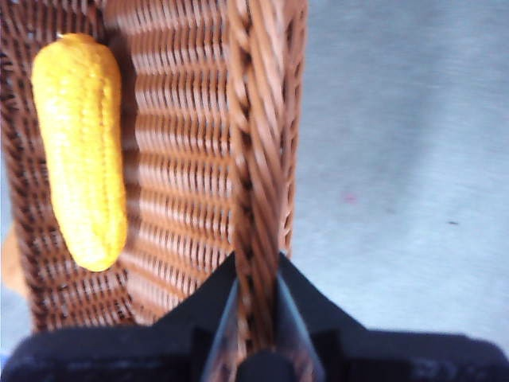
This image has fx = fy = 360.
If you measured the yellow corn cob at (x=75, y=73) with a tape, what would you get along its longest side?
13.6 cm

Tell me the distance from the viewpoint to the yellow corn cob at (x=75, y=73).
19.4 cm

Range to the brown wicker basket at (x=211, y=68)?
17.5 cm

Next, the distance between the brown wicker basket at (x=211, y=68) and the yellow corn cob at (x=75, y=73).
7.8 cm

